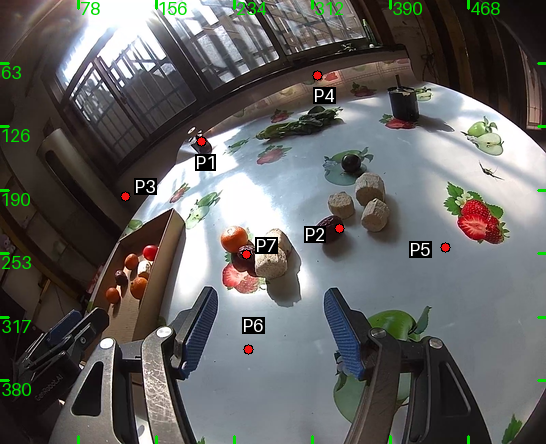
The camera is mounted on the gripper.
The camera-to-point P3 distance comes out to 69 inches.
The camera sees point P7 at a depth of 9 inches.
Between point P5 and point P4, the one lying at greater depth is point P4.
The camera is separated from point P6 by 7 inches.
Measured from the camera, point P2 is 8 inches away.
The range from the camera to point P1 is 25 inches.
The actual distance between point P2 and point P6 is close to 6 inches.
